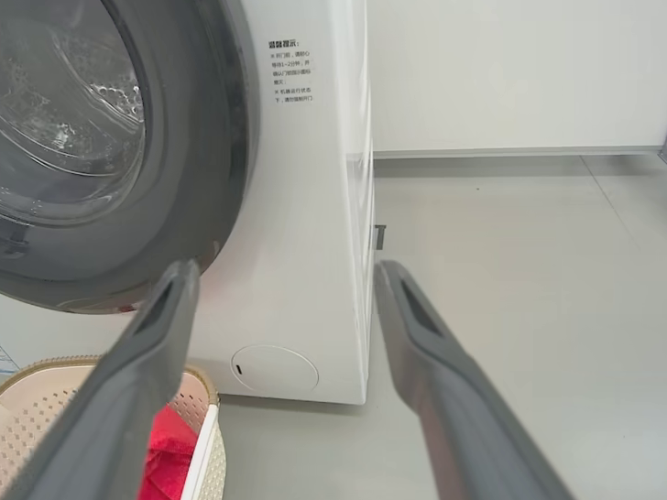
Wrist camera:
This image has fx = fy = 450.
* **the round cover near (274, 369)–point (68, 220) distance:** 288 millimeters
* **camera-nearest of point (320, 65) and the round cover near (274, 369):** point (320, 65)
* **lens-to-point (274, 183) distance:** 385 millimeters
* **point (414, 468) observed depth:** 534 millimeters
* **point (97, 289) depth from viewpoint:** 425 millimeters
